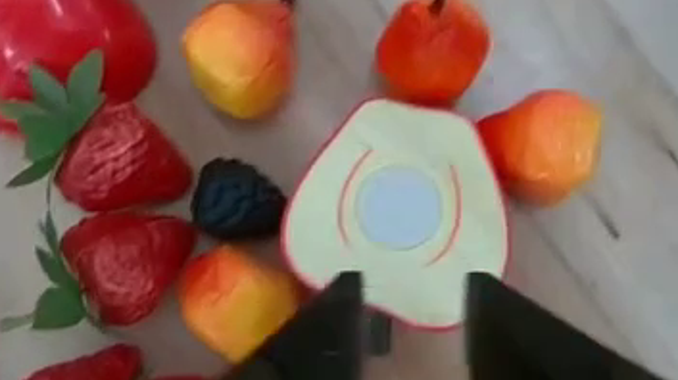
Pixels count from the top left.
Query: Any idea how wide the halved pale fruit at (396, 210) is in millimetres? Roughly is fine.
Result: 53 mm
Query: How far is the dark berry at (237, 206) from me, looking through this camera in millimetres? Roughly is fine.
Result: 168 mm
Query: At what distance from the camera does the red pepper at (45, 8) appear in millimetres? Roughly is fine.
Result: 169 mm
